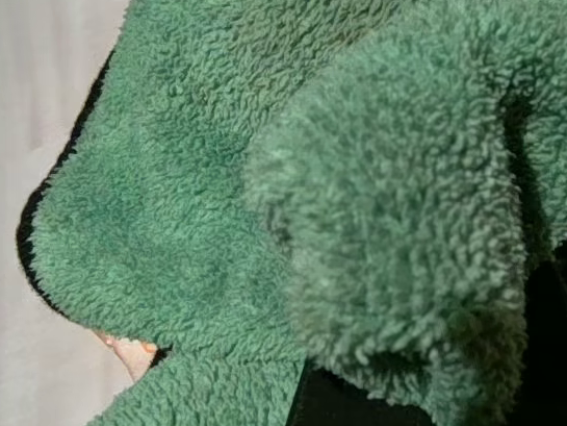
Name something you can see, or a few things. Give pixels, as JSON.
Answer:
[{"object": "cloth", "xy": [351, 97]}]

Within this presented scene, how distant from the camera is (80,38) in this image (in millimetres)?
183

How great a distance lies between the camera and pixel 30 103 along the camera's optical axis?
188 millimetres

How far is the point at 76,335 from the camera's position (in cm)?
16.4

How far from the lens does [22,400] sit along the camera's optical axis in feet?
0.550

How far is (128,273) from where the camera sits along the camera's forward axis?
13.2 cm

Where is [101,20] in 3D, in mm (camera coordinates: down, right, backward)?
(-49, -46, -182)

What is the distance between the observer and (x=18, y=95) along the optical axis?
19.1 cm

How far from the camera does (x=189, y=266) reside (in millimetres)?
126

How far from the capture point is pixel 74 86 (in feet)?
0.595
